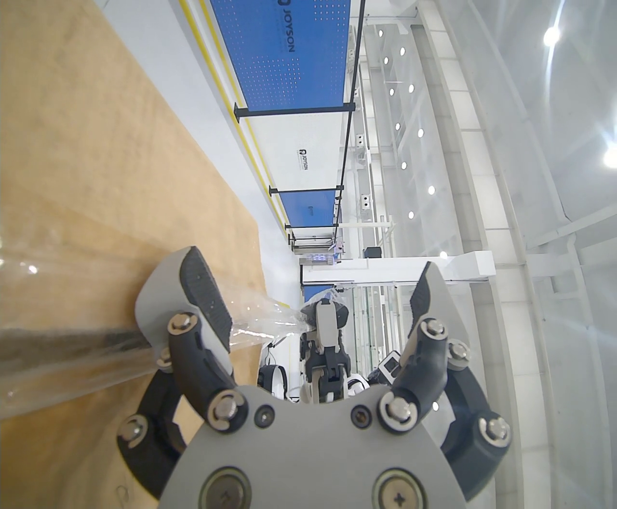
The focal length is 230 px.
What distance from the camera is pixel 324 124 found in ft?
7.77

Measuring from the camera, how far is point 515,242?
4411 millimetres

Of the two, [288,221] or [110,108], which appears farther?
[288,221]

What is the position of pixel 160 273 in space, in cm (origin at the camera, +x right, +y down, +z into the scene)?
(-5.9, 0.7, 8.6)

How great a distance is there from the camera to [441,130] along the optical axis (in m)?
5.44

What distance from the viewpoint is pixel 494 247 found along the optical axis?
14.510 feet

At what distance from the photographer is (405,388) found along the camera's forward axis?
0.07m

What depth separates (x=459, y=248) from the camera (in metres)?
5.04

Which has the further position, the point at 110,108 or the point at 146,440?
the point at 110,108

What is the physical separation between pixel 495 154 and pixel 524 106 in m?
0.99

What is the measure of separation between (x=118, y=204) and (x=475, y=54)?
7.25 metres

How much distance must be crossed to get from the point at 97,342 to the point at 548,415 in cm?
634.5

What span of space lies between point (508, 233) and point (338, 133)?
4.23 m

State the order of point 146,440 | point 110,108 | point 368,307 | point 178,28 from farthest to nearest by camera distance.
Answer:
1. point 368,307
2. point 178,28
3. point 110,108
4. point 146,440

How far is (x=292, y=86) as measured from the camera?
1.99 m

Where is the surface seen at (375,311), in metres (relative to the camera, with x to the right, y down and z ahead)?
(1.800, 1.647, 6.676)

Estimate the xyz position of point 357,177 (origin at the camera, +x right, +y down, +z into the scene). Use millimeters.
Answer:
(1282, -2251, 6677)

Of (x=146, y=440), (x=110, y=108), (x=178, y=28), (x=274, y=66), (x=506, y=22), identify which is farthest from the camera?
(x=506, y=22)

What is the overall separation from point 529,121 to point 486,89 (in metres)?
1.34

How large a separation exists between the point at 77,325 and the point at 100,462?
5.2 centimetres

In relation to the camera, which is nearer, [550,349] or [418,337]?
[418,337]

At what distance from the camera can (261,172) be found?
10.187ft

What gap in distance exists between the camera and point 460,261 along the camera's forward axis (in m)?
4.86
